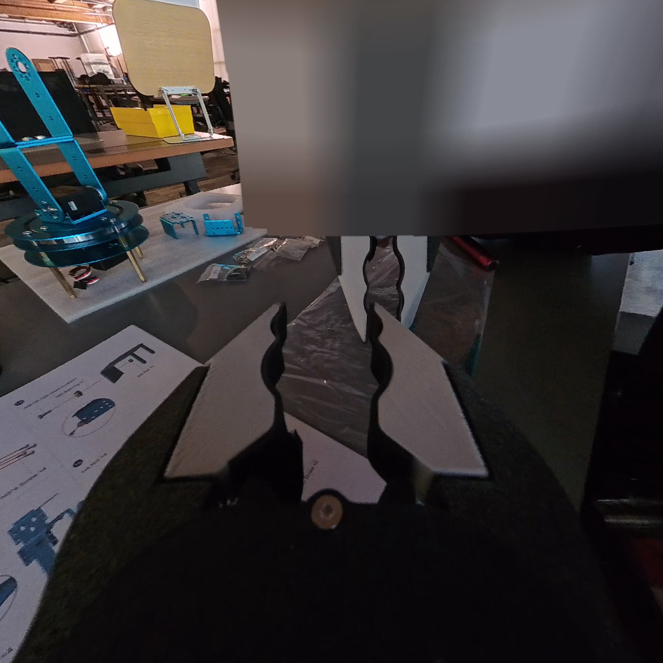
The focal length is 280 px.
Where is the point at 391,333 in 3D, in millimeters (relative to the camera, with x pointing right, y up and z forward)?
(24, -1, 109)

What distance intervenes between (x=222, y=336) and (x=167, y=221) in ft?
0.890

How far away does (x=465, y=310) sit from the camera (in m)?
0.303

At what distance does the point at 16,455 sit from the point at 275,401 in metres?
0.230

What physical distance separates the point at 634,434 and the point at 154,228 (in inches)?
24.76

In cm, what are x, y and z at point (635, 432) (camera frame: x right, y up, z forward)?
(21.6, -7.2, 19.8)

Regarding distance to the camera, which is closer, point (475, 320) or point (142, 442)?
point (142, 442)

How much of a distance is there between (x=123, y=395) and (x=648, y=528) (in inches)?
15.97

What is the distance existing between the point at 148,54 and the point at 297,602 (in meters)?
1.471

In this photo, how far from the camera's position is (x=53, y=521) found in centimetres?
15.8

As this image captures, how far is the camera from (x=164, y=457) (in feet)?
0.212

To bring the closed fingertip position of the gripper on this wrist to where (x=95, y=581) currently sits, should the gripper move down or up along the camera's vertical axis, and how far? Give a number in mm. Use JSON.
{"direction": "down", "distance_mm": 56}

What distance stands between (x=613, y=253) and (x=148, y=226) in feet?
2.357

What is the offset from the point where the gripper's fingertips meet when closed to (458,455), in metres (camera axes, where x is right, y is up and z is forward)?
(0.030, -0.044, -0.087)

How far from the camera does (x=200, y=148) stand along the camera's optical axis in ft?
3.663

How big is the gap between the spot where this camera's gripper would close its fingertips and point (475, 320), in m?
0.205

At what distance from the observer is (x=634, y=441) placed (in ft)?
0.637

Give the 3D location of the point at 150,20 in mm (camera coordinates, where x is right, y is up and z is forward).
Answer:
(-588, 1008, 903)

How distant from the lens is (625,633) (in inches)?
5.89

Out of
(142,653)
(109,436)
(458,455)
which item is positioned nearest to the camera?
(142,653)

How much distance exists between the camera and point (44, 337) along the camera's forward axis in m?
0.276

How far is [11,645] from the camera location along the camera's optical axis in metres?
0.122

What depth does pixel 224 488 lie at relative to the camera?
63 millimetres

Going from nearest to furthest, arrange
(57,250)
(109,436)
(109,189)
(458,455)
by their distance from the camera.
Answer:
(458,455)
(109,436)
(57,250)
(109,189)

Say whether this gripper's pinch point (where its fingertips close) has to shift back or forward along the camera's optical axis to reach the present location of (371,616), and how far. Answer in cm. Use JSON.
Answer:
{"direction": "back", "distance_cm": 11.3}

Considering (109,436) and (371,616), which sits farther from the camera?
(109,436)

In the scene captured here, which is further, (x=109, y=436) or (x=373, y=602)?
(x=109, y=436)
